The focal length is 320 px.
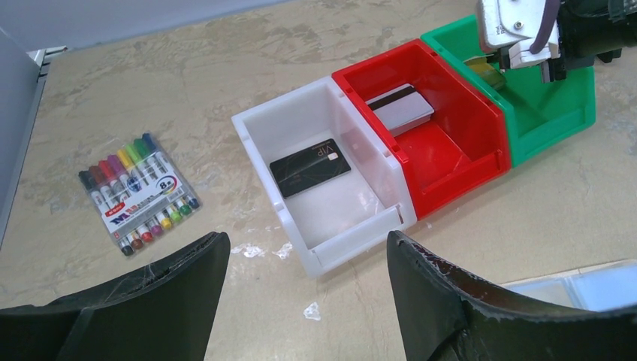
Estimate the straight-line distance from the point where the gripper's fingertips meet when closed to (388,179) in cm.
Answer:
17.7

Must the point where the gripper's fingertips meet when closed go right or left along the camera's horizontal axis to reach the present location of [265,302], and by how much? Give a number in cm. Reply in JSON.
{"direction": "left", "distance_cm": 5.0}

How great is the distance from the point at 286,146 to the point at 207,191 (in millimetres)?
110

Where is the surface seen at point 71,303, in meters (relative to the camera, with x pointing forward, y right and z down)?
(0.067, -0.053, 0.025)

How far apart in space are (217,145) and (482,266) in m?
0.343

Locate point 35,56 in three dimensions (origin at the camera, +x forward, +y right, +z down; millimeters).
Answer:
(579, -521, -231)

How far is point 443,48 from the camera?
1.205 ft

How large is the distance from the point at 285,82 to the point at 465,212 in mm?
302

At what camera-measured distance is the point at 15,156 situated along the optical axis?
462mm

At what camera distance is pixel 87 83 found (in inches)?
20.12

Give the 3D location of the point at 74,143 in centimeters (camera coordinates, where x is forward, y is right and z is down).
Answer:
(44.8, -34.9, -5.7)

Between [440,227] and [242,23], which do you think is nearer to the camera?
[440,227]

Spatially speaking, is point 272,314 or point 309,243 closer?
point 272,314

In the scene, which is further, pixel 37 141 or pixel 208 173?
pixel 37 141

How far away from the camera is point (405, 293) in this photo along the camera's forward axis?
116mm

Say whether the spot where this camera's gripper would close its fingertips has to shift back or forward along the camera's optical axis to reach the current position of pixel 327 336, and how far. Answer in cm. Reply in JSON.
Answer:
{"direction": "forward", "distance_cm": 15.3}

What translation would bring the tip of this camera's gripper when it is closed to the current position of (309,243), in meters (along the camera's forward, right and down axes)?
(0.199, -0.008, 0.039)

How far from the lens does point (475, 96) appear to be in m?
0.328

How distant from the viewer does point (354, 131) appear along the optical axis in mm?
336

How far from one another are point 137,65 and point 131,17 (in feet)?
0.420

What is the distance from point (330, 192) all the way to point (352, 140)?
0.066 metres

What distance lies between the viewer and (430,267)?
3.83 inches

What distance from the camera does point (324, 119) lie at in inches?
15.45

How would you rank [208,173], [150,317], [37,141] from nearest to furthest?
[150,317], [208,173], [37,141]

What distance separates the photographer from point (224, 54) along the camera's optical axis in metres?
0.518

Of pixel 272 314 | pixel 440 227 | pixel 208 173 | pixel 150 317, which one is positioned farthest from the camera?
pixel 208 173

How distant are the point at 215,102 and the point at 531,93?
0.422m
